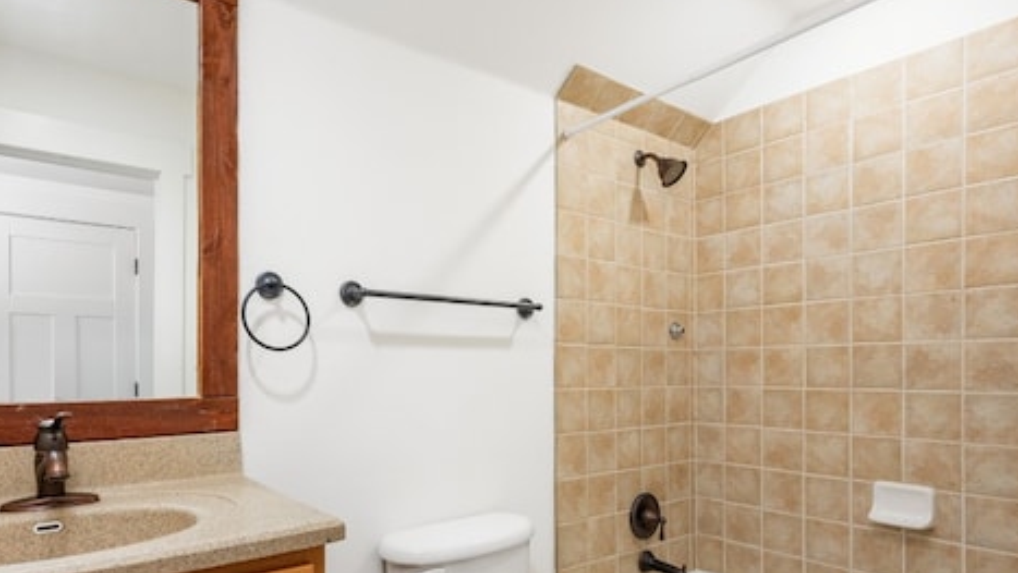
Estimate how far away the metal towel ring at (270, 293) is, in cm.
145.8
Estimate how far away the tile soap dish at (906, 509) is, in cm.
186.7
